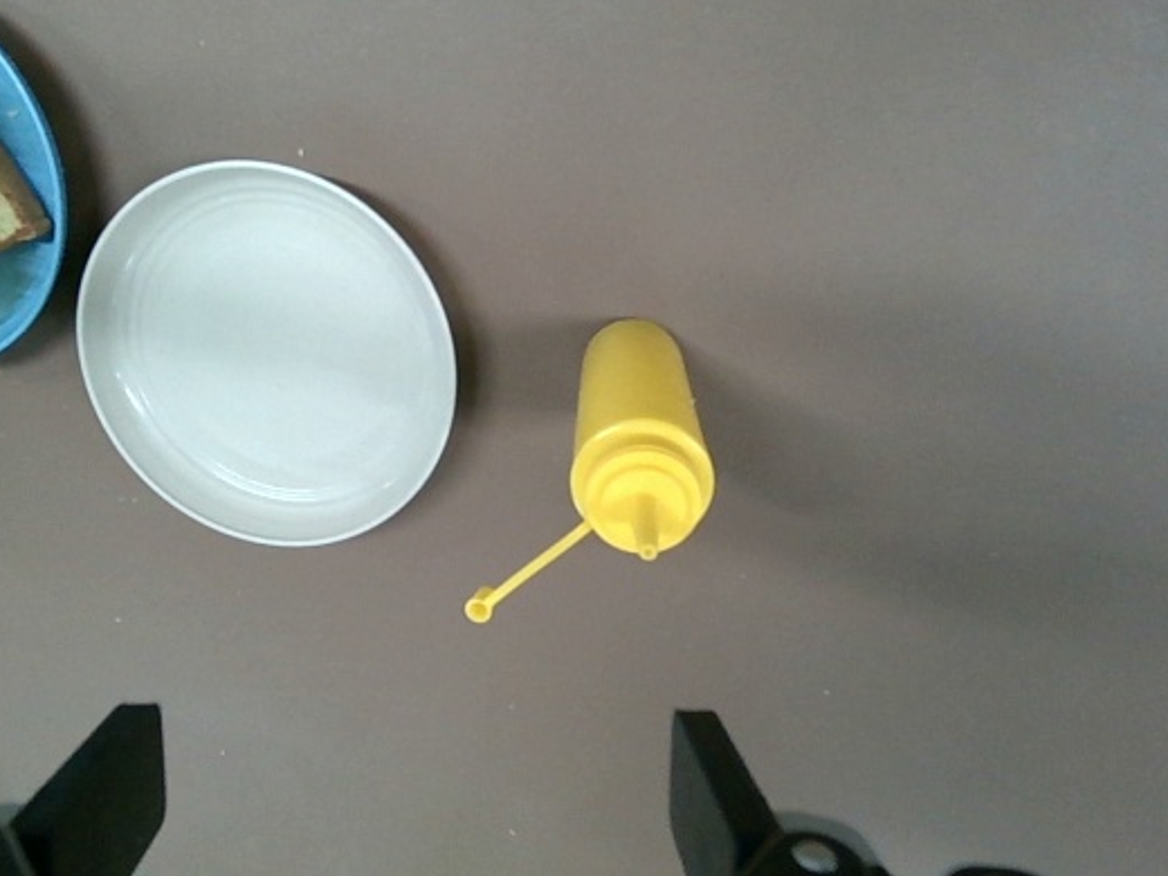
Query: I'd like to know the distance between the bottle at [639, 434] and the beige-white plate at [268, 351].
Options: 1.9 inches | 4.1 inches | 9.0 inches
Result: 9.0 inches
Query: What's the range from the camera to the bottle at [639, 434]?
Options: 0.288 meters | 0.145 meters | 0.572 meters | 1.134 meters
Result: 0.288 meters
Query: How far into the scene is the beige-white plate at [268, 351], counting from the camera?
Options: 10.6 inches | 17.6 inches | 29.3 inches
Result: 17.6 inches
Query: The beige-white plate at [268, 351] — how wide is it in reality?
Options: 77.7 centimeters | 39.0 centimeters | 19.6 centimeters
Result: 19.6 centimeters
